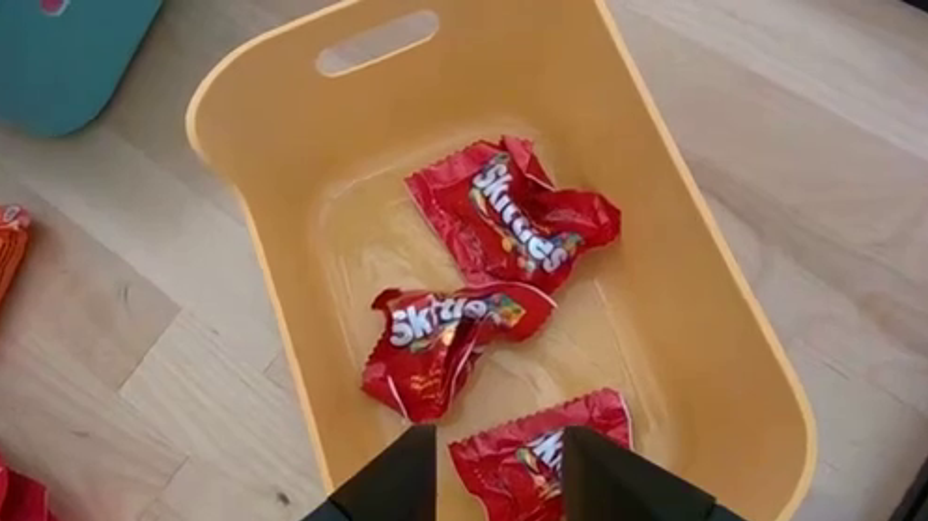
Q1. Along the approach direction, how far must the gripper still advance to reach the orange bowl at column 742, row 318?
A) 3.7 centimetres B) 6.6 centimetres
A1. B

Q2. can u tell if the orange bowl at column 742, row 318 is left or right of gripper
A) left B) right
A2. B

